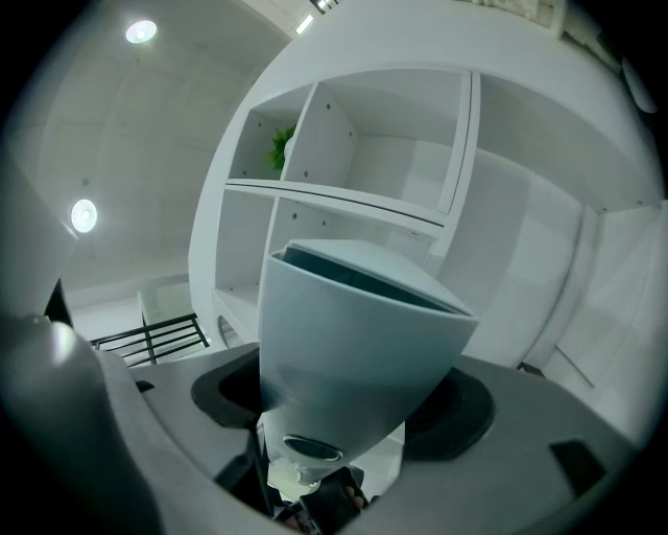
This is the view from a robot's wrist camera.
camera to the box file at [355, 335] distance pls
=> 5.0 cm
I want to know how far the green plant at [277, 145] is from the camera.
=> 36.7 cm
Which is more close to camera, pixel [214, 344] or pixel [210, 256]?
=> Pixel [210, 256]
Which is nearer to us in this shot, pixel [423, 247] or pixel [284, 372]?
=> Pixel [284, 372]
